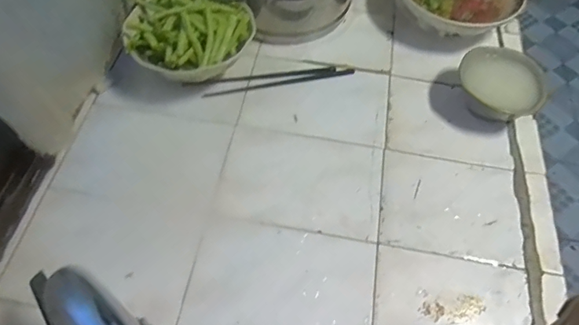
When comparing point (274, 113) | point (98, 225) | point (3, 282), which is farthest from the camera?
point (274, 113)

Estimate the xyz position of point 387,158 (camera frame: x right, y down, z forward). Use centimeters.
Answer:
(14.2, -0.5, 63.3)

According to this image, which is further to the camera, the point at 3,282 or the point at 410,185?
the point at 410,185

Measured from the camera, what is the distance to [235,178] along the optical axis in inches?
23.84

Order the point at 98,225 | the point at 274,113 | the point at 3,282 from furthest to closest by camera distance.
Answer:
the point at 274,113, the point at 98,225, the point at 3,282

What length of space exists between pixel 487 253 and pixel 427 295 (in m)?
0.102

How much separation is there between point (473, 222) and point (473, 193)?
44 mm

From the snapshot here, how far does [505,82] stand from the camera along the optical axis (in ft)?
2.083

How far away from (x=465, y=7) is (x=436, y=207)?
345 mm

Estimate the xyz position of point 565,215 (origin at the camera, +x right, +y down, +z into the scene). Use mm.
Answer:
(864, 168, 1369)

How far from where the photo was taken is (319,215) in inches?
22.93

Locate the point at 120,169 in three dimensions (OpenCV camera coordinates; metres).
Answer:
(-0.241, 0.010, 0.623)

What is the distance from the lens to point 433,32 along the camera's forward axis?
0.726 m

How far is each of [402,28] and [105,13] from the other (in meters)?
0.477

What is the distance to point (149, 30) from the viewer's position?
2.064 ft

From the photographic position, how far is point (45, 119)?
0.502 meters

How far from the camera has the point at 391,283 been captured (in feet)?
1.775

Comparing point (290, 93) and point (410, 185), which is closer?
point (410, 185)

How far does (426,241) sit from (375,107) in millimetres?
221

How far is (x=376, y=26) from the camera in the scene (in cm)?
78.3

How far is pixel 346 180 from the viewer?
2.004 ft

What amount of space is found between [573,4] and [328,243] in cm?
190.9

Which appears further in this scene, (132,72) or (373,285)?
(132,72)
